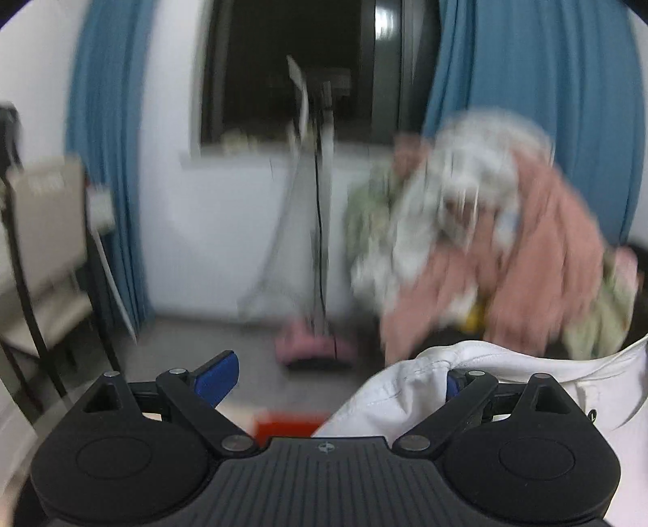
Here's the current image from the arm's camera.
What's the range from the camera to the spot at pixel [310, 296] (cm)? 136.4 cm
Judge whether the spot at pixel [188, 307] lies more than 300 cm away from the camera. No
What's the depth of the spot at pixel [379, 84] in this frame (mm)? 1129 mm
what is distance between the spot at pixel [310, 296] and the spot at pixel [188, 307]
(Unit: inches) 26.6 in
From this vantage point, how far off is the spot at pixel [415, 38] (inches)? 38.8 in
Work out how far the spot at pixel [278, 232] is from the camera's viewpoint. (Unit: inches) 50.6 in
